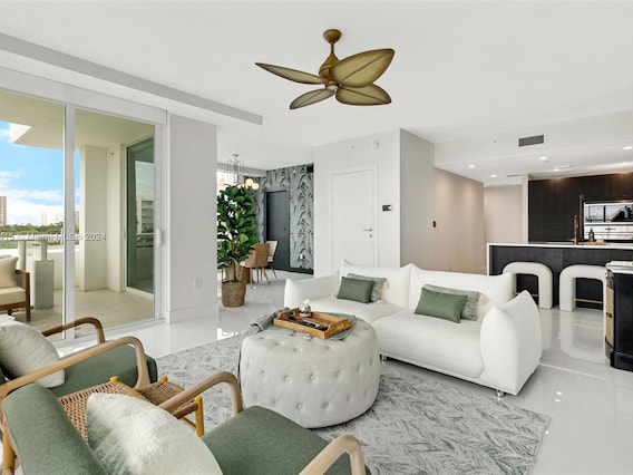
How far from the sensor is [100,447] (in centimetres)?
85

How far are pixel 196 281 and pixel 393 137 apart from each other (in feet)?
12.5

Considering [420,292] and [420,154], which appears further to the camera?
[420,154]

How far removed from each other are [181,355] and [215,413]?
1.28 metres

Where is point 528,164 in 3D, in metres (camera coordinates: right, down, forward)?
(3.86, -1.33, 6.42)

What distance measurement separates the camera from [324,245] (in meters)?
6.88

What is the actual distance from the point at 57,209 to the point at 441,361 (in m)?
4.15

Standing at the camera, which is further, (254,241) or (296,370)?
(254,241)

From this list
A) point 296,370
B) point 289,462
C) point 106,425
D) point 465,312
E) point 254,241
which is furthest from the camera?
point 254,241

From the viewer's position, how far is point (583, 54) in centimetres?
332

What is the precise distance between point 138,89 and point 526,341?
4.47 m

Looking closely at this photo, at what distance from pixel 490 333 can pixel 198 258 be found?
385cm

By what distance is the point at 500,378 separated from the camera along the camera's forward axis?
8.36ft

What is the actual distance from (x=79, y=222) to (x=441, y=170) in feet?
19.9

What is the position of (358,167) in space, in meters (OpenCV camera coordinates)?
(0.74, -1.24, 6.29)

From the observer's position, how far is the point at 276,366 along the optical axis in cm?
222

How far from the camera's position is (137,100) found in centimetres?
429

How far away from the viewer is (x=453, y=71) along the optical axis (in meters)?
3.70

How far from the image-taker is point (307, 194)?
9.23 meters

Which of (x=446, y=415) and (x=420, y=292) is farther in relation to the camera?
(x=420, y=292)

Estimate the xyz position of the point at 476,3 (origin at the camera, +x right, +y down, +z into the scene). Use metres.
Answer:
(1.18, -1.72, 2.61)

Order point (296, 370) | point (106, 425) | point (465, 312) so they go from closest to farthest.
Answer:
point (106, 425) < point (296, 370) < point (465, 312)

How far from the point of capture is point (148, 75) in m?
3.85
